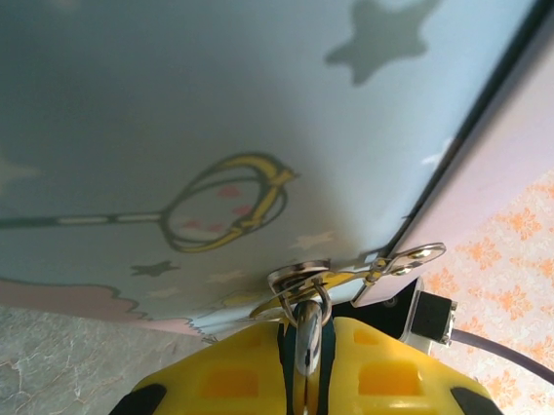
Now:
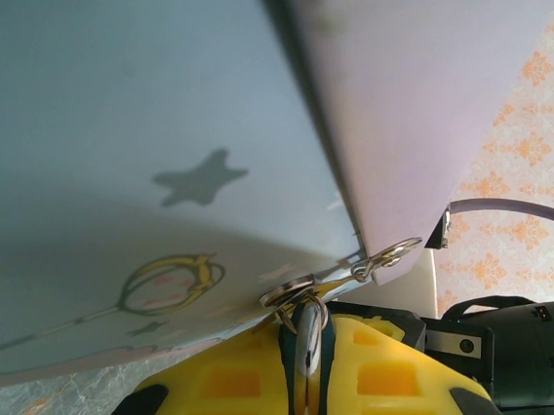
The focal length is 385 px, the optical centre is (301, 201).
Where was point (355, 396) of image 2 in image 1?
on the gripper
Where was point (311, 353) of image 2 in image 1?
moved
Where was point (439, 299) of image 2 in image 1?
hidden
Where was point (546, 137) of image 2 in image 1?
[498, 245]
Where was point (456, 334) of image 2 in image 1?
out of view
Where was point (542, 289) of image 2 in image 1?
hidden
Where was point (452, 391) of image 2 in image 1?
on the gripper
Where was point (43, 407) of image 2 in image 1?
out of view
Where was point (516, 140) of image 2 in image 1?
[470, 242]
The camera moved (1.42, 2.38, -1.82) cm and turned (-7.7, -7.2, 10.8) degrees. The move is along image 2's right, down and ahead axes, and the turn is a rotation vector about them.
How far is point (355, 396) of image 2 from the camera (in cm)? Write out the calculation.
Match in image 1: it moves with the camera, so can't triangulate
Estimated depth ≈ 6.0 cm
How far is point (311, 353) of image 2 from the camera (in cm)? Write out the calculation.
Match in image 1: it moved, so can't triangulate
Estimated depth ≈ 6.7 cm
